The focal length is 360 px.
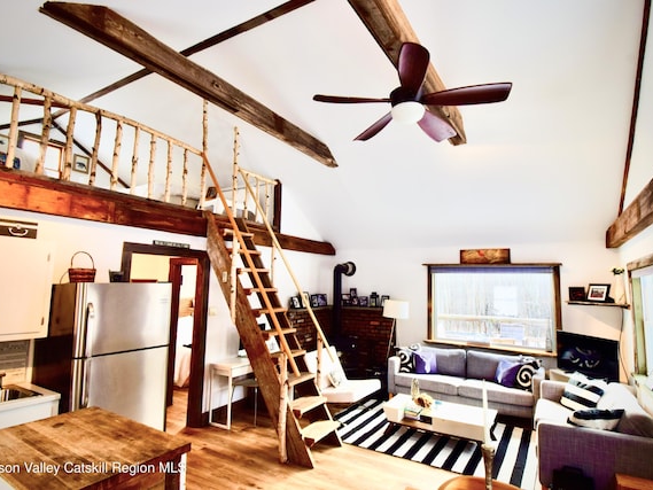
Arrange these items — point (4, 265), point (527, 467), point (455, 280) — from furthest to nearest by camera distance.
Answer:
point (455, 280) > point (527, 467) > point (4, 265)

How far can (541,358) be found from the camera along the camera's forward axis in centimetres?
512

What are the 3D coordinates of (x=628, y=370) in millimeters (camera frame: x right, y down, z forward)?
(3800, 1574, 4343)

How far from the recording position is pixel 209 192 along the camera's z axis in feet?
22.0

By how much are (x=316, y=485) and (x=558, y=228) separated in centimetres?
458

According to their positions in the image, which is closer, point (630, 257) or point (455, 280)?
point (630, 257)

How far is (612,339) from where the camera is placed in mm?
4612

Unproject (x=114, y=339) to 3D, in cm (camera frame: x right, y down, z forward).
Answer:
(-187, 83, 321)

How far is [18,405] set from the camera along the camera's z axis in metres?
2.60

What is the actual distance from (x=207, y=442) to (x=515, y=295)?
188 inches

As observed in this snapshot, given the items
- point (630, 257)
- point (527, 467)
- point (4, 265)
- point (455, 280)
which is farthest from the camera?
point (455, 280)

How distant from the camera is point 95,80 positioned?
13.9 feet

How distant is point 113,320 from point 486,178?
15.0ft

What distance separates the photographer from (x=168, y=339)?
367cm

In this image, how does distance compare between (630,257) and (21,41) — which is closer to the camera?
(21,41)

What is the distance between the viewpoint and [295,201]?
6.35 metres

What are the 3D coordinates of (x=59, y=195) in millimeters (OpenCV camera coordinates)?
(-2392, -442, 3271)

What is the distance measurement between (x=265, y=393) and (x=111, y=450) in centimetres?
199

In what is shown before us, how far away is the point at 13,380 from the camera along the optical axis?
9.97ft

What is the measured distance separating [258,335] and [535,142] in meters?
3.77

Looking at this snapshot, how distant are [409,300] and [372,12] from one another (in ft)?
16.1

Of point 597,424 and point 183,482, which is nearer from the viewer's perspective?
point 183,482

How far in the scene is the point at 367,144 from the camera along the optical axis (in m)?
4.79
